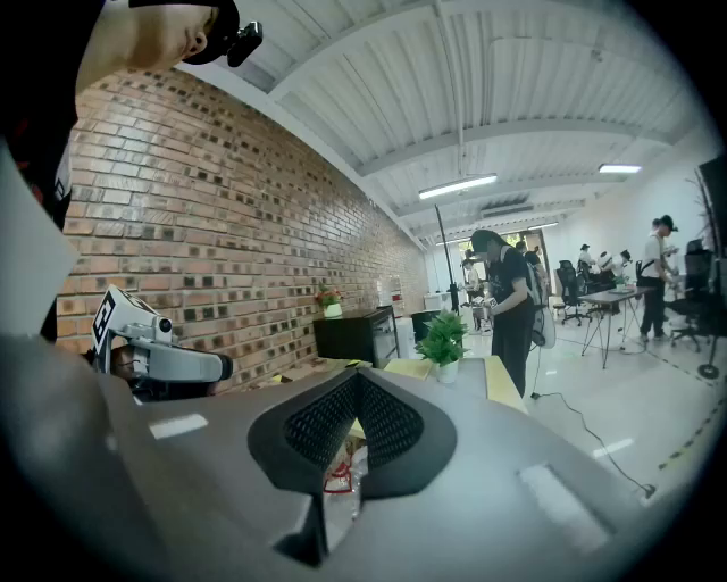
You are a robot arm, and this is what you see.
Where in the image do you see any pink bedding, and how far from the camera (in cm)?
I can't spot any pink bedding.

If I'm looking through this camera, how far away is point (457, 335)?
63.5 centimetres

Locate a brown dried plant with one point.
I don't see the brown dried plant anywhere in the frame.

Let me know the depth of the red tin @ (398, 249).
I don't see a red tin.

